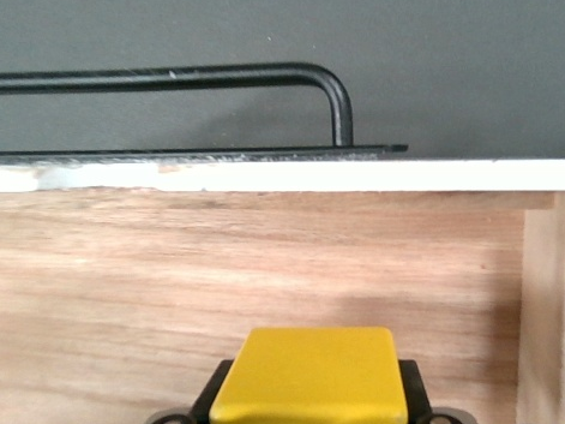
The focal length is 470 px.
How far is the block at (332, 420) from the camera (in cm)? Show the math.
True size ~ 4.8 cm
Endpoints: (210, 420), (407, 420)
Size in pixels = 407 - 210 = 197 px
Depth = focal length * true size / size in pixels = 470 * 4.8 / 197 = 11.5 cm
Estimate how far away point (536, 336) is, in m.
0.187
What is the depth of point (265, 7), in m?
0.298
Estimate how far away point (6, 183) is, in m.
0.154
